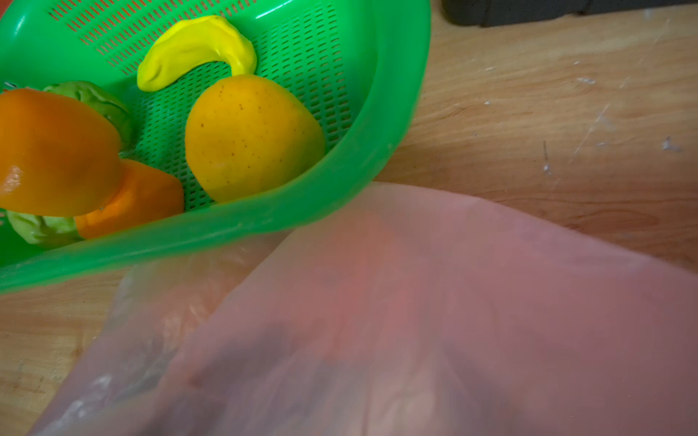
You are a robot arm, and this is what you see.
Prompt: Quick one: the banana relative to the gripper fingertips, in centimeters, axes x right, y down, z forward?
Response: (-12.3, -19.7, 12.9)

